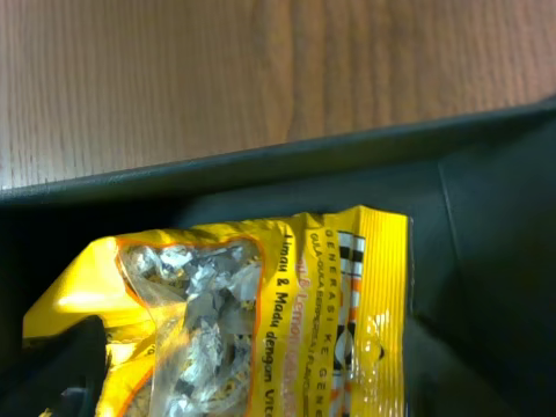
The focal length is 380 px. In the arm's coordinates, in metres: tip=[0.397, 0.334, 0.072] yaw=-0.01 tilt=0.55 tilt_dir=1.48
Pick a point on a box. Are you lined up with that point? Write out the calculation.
Box: at (503, 178)
Going straight down, the gripper lands at: (244, 320)
Gap right in the picture ≈ 0.095 m
Gap up in the picture ≈ 0.051 m
Picture right, in the arm's axes = (cos(yaw), sin(yaw)) = (cos(-0.01), sin(-0.01)) = (1.000, -0.010)
Picture up, in the arm's axes = (-sin(yaw), cos(yaw)) = (0.010, 1.000)
Move = gap right × picture right + gap up × picture up = 0.095 × (1.000, -0.010) + 0.051 × (0.010, 1.000) = (0.096, 0.050) m
Goal = tip + move = (0.397, 0.334) + (0.096, 0.050) = (0.493, 0.384) m
Distance to move = √(0.096² + 0.050²) = 0.108 m
Lined up (within 0.02 m)? 0.108 ≥ 0.02, so no
